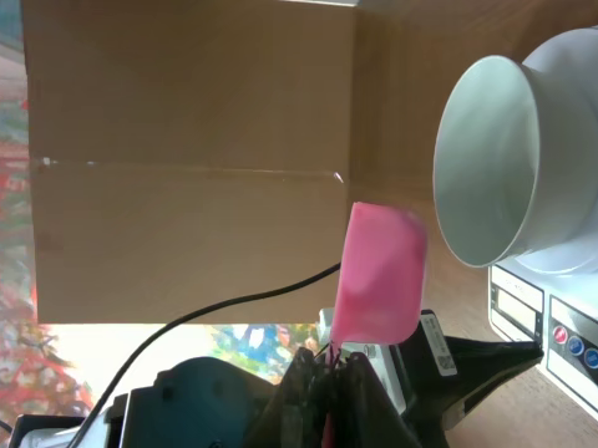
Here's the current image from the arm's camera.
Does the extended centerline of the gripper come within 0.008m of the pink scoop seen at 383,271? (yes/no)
No
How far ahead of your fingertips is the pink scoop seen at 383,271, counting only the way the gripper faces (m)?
0.019m
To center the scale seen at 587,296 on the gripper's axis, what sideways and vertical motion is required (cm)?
Right 14.3cm, down 6.4cm
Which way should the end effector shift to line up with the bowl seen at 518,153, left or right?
Right
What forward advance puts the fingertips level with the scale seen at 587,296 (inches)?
4.8in
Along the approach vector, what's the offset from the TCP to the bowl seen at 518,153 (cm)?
19.0cm
